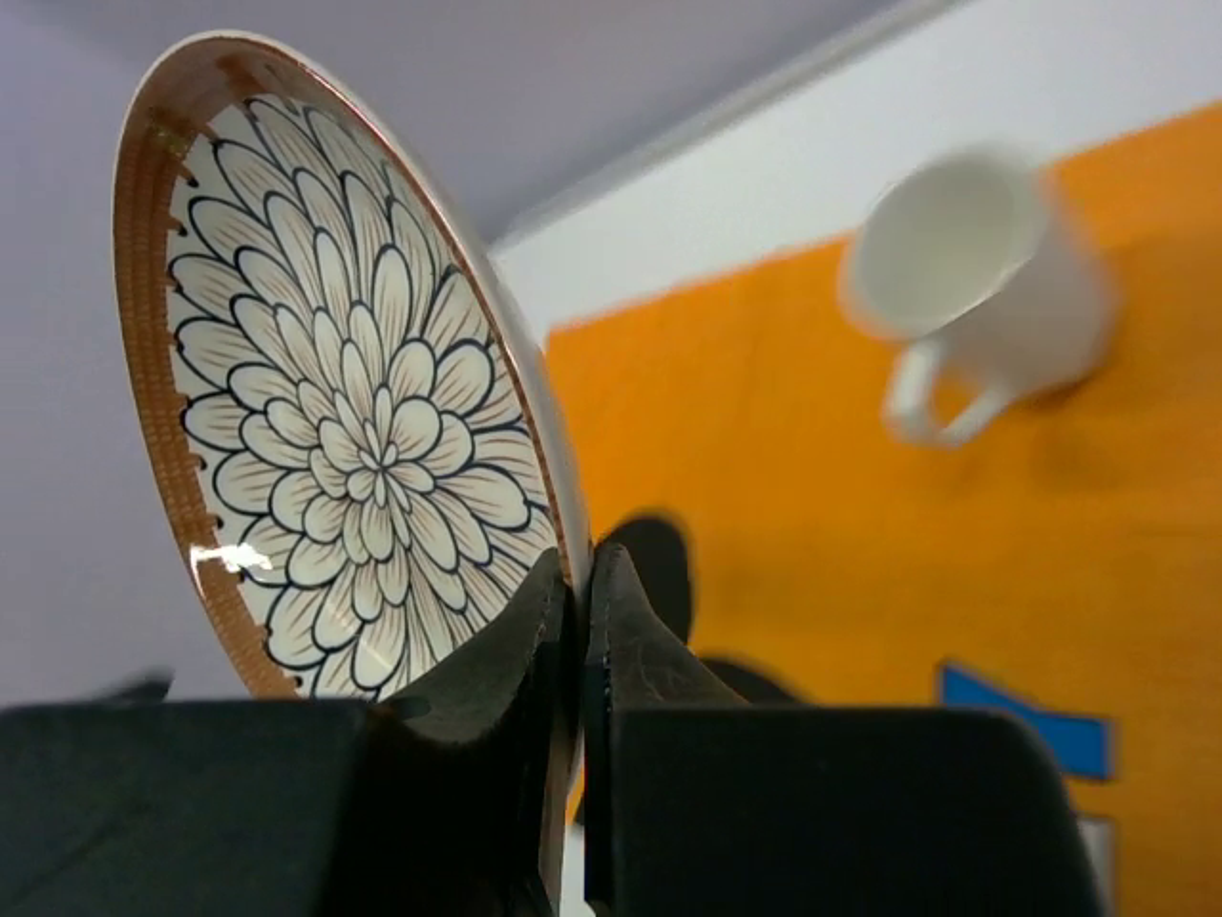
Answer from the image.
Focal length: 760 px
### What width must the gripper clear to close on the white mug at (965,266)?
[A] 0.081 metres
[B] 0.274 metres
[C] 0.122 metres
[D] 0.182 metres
A

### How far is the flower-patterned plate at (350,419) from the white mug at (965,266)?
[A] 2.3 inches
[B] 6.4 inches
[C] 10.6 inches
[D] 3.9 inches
C

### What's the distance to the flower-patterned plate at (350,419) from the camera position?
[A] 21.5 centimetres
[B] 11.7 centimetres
A

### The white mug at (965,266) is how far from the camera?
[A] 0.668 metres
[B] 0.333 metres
B

